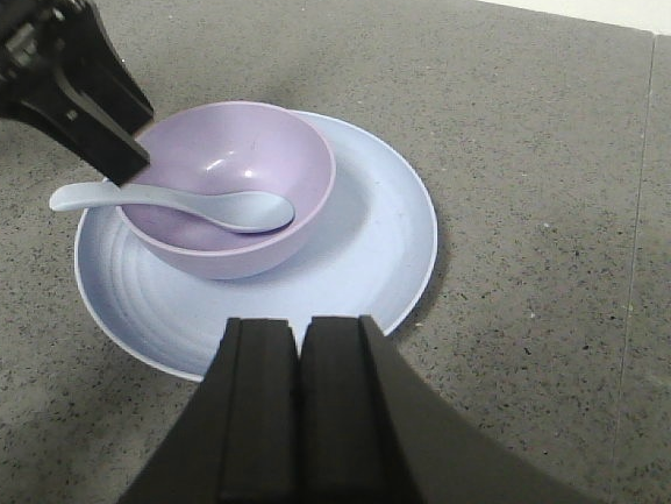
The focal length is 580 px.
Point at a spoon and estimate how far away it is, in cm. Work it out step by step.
Location: (241, 212)
Edge pixels: (50, 199), (293, 214)
Apparent size = sqrt((293 - 50)^2 + (214 - 199)^2) = 243 px
Physical size ≈ 14.9 cm
Depth = focal length * physical size / apparent size = 580 * 14.9 / 243 = 35.6 cm
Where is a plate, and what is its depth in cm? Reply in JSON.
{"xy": [366, 260], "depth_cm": 36.6}
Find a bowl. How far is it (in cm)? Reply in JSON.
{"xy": [220, 148], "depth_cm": 40.3}
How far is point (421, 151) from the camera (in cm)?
44.6
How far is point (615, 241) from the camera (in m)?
0.381
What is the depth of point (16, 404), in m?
0.311
